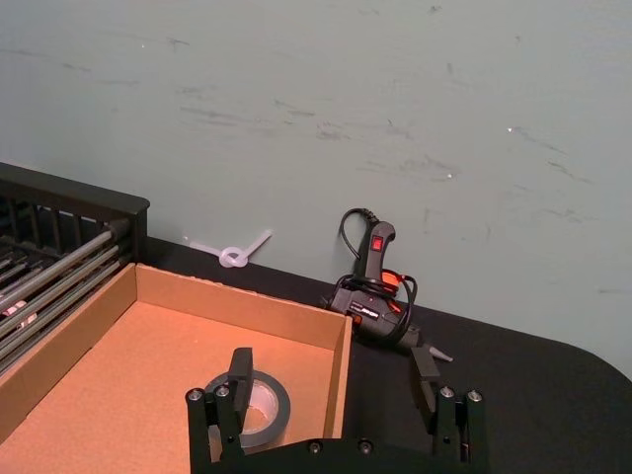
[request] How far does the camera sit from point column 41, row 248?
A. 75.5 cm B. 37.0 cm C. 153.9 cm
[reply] B.
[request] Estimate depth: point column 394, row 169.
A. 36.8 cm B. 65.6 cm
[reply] A.
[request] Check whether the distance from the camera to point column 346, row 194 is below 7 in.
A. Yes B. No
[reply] B.
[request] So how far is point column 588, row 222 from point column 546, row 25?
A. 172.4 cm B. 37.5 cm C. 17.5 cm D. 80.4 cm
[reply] C.
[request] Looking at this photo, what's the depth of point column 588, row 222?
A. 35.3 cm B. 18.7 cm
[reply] A.
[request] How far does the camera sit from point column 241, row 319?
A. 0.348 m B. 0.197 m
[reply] A.
